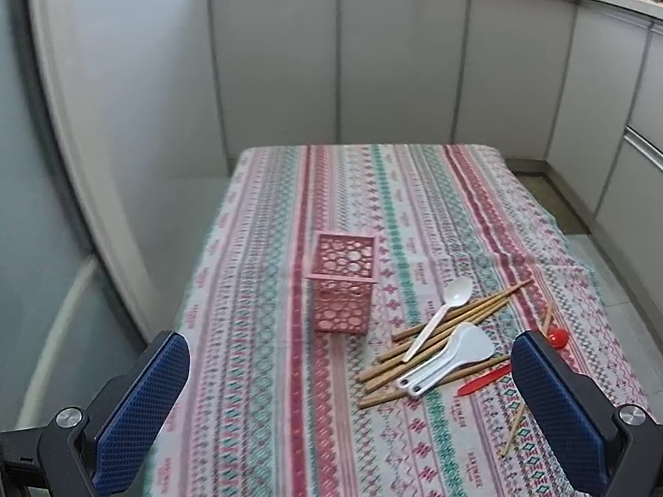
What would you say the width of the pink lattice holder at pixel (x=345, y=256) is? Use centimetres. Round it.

7 cm

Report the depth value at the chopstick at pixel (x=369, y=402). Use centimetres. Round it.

39 cm

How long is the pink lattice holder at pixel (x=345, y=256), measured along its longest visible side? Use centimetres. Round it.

12 cm

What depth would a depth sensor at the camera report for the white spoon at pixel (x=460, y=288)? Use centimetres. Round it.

51 cm

